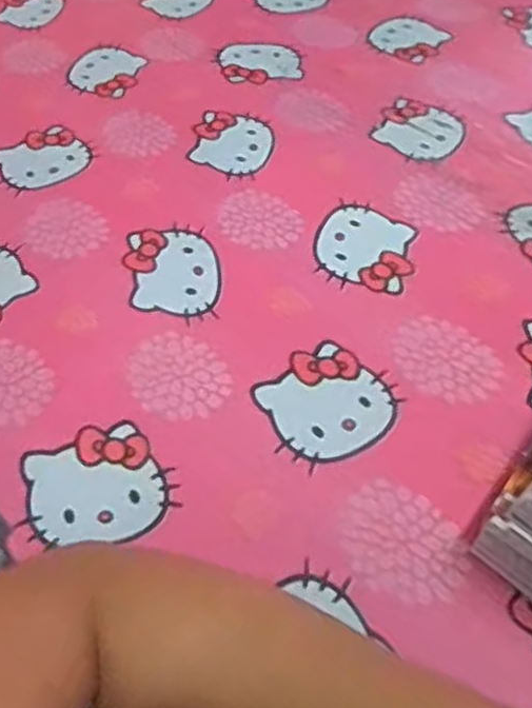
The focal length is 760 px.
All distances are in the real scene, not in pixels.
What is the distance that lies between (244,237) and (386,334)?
0.128 meters

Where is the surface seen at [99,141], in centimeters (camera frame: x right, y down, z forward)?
(-14.4, -18.4, 63.4)

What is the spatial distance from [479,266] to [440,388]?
4.71 inches

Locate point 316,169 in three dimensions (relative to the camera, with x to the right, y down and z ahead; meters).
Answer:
(0.043, -0.154, 0.633)

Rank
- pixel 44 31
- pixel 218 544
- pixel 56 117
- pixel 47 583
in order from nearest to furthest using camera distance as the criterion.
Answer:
pixel 47 583 < pixel 218 544 < pixel 56 117 < pixel 44 31

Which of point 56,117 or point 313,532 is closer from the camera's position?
point 313,532

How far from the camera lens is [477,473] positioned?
1.602ft

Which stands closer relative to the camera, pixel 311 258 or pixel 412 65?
pixel 311 258

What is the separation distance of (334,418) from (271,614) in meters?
0.179

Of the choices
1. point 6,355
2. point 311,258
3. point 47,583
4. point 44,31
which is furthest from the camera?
point 44,31

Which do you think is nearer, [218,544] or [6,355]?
[218,544]

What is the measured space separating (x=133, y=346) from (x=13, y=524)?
0.449 feet

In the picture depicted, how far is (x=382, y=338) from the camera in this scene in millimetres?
538

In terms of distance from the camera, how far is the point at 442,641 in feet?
1.421

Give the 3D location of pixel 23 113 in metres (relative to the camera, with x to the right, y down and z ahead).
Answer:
(-0.220, -0.217, 0.648)

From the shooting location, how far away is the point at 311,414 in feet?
1.636

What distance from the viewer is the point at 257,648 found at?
33.2cm

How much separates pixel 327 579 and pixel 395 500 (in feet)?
0.203

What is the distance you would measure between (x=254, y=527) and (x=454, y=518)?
0.365 feet

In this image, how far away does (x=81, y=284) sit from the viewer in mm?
540

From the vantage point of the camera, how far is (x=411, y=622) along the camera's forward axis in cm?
43.6

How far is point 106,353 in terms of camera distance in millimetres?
509

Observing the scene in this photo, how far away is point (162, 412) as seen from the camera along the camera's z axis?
1.603 ft
